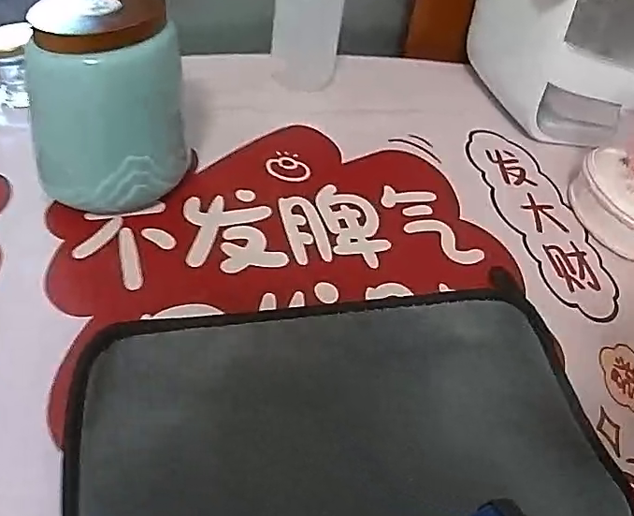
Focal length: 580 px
distance from camera to the squeeze bottle near 309,15?
19.0 in
Give an estimate of the distance between the squeeze bottle near 309,15 and the teal jar near 108,99.
9.3 in
Next, the distance between the white appliance near 589,15 and the grey towel near 318,455.
16.9 in
Estimate the distance from the camera to the teal jar near 108,99.
12.6 in
depth check: the white appliance near 589,15 beyond the grey towel near 318,455? Return a boolean.
true
Depth of the surface at 461,232 from the viewer?
16.9 in
Can you tell how much farther the camera is from the surface at 626,78 than from the surface at 104,463?
8.7 in
